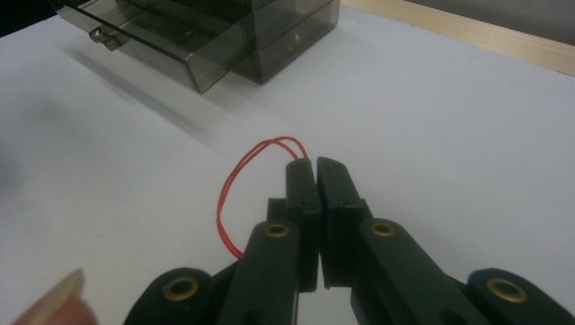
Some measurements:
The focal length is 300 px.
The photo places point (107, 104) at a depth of 28.0 cm.
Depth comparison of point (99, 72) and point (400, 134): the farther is point (99, 72).
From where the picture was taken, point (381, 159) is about 22.4 cm away.
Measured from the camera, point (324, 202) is 8.2 cm away.
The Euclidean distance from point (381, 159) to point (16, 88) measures 36.9 cm.
